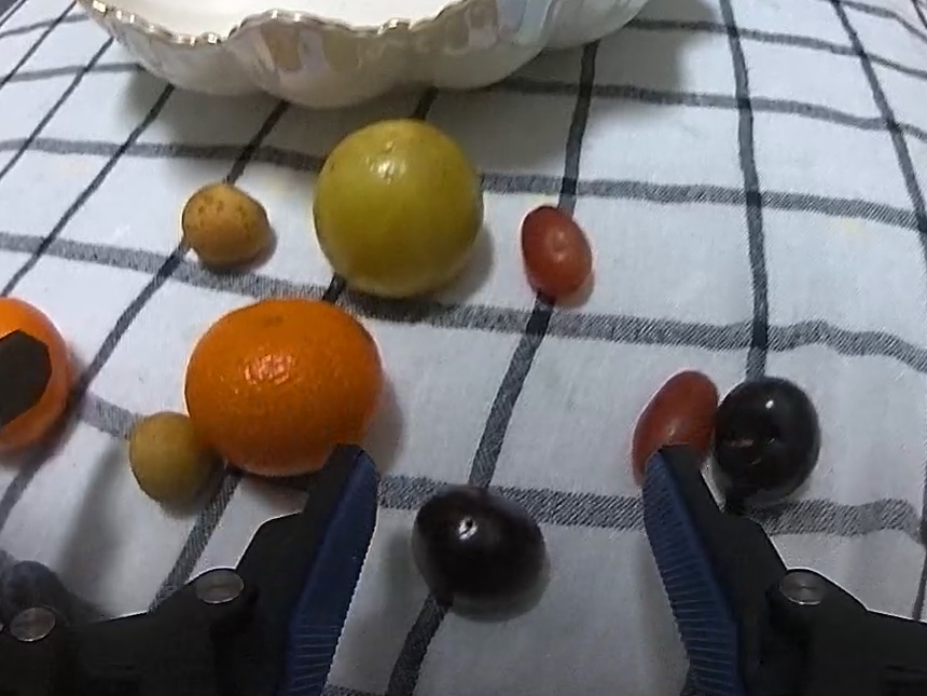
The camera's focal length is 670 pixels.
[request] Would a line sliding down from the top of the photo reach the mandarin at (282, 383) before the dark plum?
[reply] Yes.
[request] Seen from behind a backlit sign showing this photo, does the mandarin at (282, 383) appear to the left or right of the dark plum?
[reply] Right.
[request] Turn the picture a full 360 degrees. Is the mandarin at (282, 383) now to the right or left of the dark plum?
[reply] Left.
